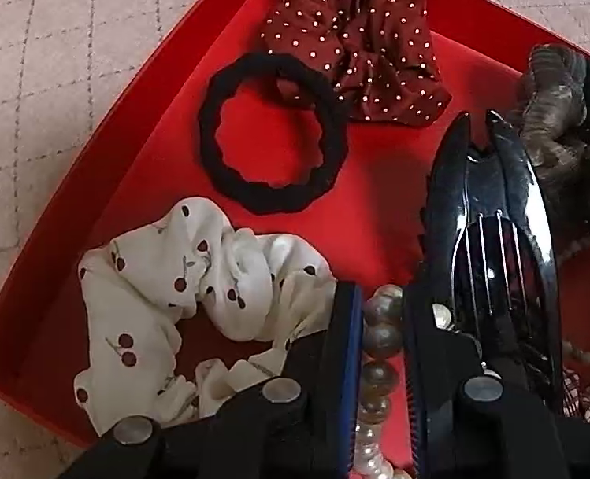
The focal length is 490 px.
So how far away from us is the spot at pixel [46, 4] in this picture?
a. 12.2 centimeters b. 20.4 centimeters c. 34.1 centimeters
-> b.
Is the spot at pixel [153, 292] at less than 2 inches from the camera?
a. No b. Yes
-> a.
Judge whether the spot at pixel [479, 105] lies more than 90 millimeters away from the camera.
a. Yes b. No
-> a.
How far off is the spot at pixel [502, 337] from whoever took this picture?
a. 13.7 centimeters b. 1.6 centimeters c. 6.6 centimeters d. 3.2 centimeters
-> a.
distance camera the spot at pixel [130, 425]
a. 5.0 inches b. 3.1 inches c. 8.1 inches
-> b.
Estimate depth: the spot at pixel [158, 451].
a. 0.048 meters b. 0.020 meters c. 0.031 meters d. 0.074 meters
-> d.
